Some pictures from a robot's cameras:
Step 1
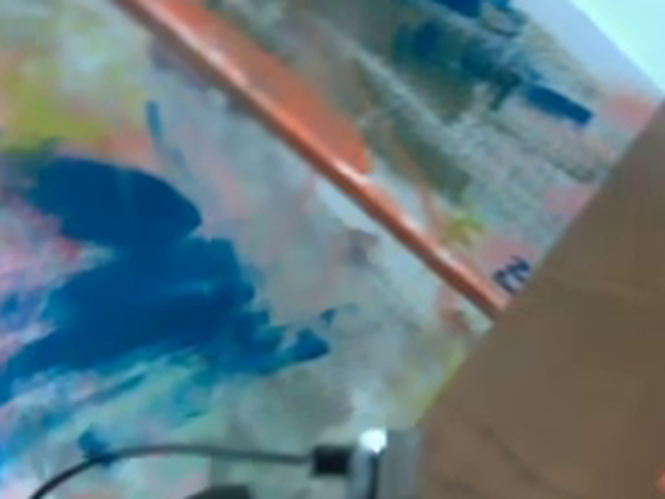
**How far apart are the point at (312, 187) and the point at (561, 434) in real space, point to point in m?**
0.61 m

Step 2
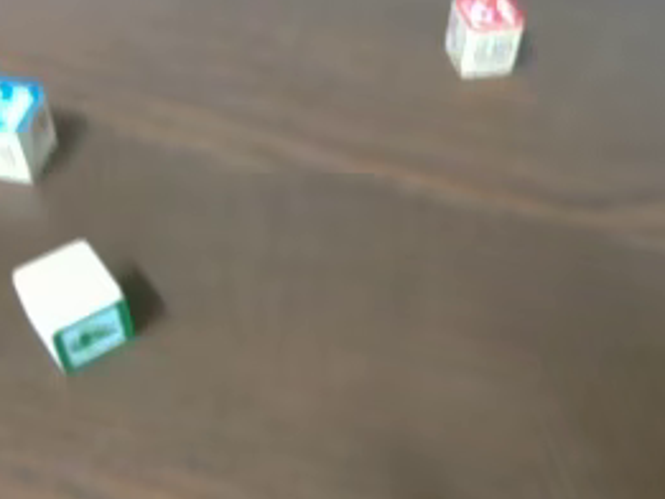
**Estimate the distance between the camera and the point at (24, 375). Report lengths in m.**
0.31 m

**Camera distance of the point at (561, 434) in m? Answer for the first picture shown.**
0.72 m

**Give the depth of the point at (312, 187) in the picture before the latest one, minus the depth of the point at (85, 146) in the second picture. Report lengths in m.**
0.83 m

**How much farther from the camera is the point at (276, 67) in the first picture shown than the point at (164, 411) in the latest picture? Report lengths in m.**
0.91 m

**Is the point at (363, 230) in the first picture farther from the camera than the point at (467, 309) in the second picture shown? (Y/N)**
Y

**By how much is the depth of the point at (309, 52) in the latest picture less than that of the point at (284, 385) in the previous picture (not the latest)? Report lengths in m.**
0.78 m

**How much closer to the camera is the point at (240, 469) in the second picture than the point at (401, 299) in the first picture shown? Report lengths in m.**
0.96 m

